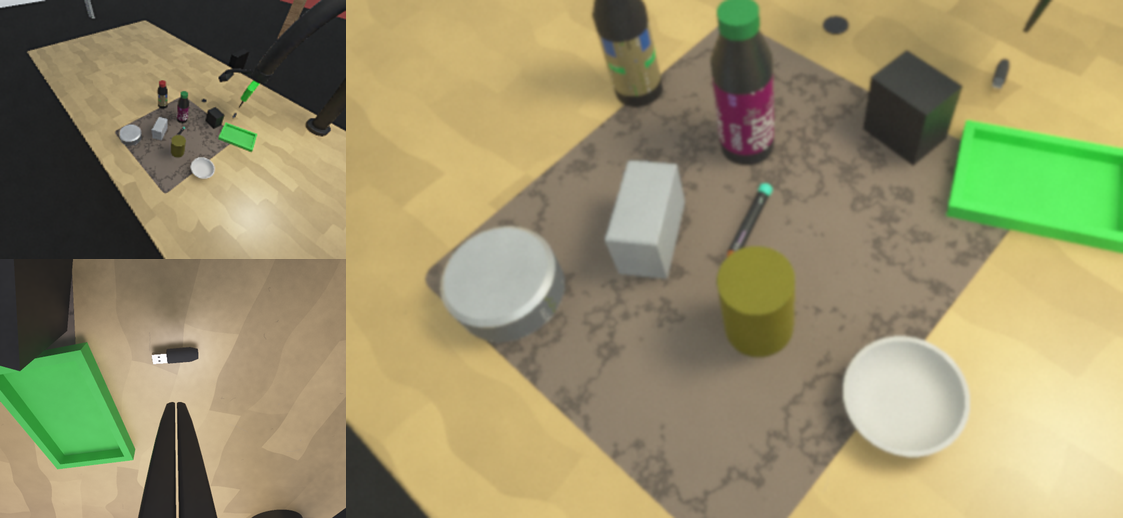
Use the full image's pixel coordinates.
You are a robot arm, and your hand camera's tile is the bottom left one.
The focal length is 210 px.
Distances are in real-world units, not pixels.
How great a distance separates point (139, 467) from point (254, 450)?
14.0 cm

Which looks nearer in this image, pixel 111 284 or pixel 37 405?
pixel 111 284

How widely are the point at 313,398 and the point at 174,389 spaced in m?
0.133

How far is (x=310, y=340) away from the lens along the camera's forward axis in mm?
170

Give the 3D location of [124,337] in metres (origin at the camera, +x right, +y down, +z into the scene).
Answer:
(-0.039, -0.040, 0.169)

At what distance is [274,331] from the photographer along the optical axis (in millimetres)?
166

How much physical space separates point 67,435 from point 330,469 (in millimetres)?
319

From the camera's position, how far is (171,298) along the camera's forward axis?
15.2cm

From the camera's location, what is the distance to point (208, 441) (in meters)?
0.239

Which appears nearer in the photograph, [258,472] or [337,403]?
[337,403]

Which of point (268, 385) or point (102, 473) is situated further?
point (102, 473)

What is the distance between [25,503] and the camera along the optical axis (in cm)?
31.9

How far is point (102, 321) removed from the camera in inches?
6.37

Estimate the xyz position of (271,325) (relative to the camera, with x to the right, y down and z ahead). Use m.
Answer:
(0.076, -0.049, 0.163)

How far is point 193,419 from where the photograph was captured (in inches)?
8.65

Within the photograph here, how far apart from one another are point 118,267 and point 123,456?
0.589ft

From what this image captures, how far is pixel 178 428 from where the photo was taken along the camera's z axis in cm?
11.5
